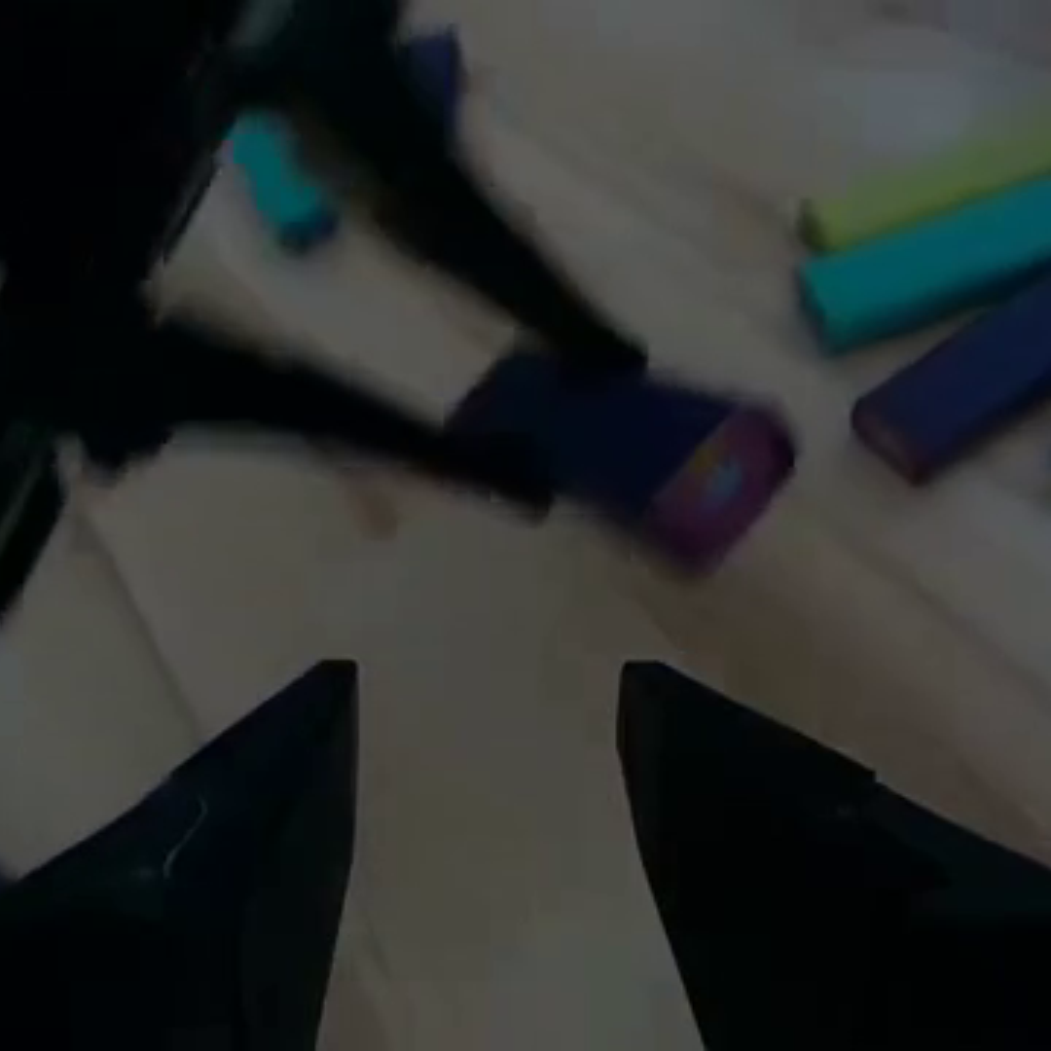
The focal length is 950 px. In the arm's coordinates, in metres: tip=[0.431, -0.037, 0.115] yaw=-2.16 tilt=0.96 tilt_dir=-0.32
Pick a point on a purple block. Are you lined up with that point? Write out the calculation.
Purple block: at (629, 439)
Spot straight below the gripper: (650, 893)
Offset right in the picture ≈ 0.017 m (measured in the arm's xy plane; from this camera angle, the point appears left of the landing spot)
Offset up in the picture ≈ 0.043 m
Picture right, in the arm's axes = (cos(yaw), sin(yaw)) = (cos(-2.16), sin(-2.16)) = (-0.556, -0.831)
Picture up, in the arm's axes = (-sin(yaw), cos(yaw)) = (0.831, -0.556)
Move = offset right * picture right + offset up * picture up = 0.017 * (-0.556, -0.831) + 0.043 * (0.831, -0.556) = (0.026, -0.038) m
Goal = tip + move = (0.431, -0.037) + (0.026, -0.038) = (0.457, -0.075) m
Length of the move = sqrt(0.026^2 + (-0.038)^2) = 0.046 m
Lined up (within 0.02 m)? 0.046 >= 0.02, so no
